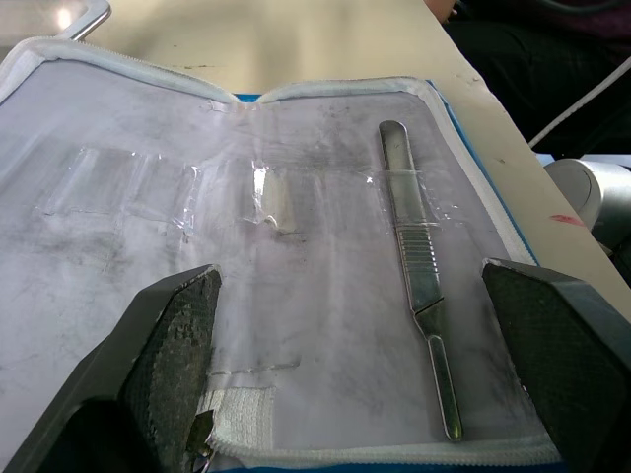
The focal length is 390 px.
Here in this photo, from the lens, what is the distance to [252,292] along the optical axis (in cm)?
10.2

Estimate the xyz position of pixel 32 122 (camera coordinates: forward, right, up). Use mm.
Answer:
(134, -98, 39)

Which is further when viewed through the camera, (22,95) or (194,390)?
(22,95)

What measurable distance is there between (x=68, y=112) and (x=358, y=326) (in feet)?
0.424

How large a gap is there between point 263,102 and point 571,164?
0.958ft

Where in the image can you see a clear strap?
[432, 201]

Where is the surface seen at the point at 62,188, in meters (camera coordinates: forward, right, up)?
(0.119, -0.078, 0.014)

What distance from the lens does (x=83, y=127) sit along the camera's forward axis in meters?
0.137

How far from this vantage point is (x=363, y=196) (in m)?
0.128

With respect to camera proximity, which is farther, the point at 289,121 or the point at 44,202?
the point at 289,121

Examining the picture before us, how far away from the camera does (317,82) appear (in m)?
0.178

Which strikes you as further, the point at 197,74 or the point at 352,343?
the point at 197,74

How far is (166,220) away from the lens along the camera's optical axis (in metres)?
0.117

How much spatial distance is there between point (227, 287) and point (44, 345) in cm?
4.1

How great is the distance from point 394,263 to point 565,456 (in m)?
0.056

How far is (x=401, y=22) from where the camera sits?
0.264 meters

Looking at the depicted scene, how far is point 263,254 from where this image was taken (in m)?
0.110

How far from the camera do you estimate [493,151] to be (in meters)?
0.155
